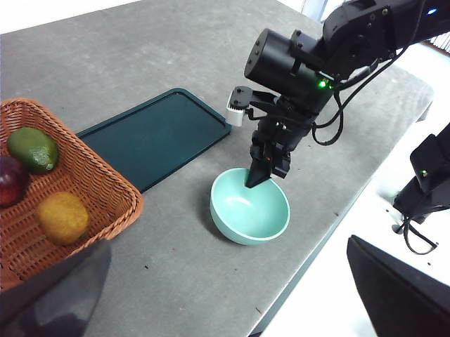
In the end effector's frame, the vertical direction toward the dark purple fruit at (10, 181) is down.
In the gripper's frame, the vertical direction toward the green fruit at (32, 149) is down.
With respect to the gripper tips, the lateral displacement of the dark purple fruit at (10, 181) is 282 mm left.
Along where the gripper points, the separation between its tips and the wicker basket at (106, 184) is 302 mm.
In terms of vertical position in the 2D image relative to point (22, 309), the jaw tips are further up.
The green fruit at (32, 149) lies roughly 427 mm from the fingertips.
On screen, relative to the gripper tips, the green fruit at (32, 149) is higher.
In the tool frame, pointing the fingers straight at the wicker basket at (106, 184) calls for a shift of 172 mm left and 104 mm down.
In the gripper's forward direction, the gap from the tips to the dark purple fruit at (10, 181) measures 274 mm.
